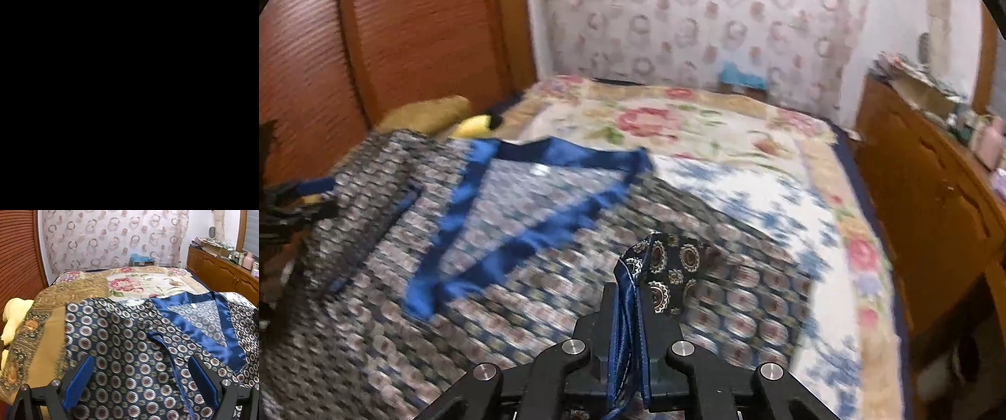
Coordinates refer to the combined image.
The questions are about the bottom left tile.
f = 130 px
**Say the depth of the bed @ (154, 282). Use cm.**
It's 105.6 centimeters away.

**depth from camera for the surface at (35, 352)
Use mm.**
Somewhere near 147 millimeters.

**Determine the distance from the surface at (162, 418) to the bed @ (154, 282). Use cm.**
~103.8 centimeters

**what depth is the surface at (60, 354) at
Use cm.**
Depth: 13.5 centimeters.

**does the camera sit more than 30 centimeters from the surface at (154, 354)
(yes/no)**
no

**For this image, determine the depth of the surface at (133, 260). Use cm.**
179.4 centimeters from the camera.

